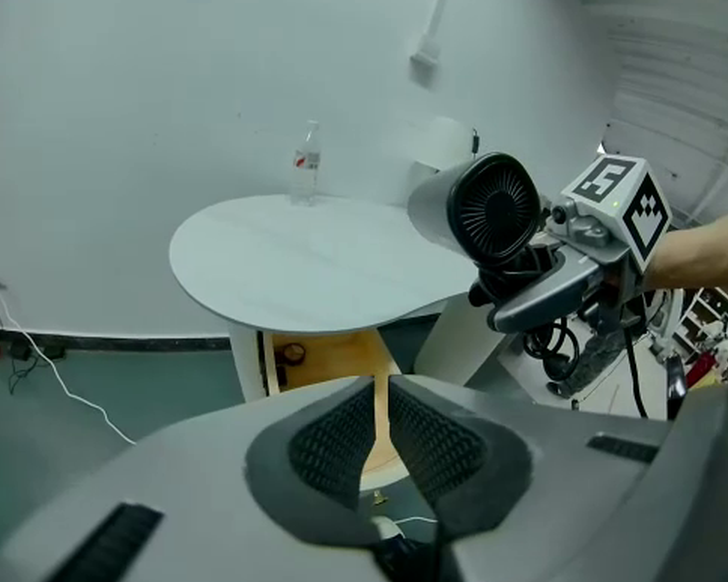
Depth to the table located at (313, 265), please. 38.7 centimeters.
What is the depth separation between the hair dryer located at (477, 208) and pixel (256, 143), the farther of the two? 44.1 centimeters.
Distance of the drawer located at (325, 361) from the lens? 51.1 centimeters.
Say the depth of pixel (534, 253). 16.9 centimeters.
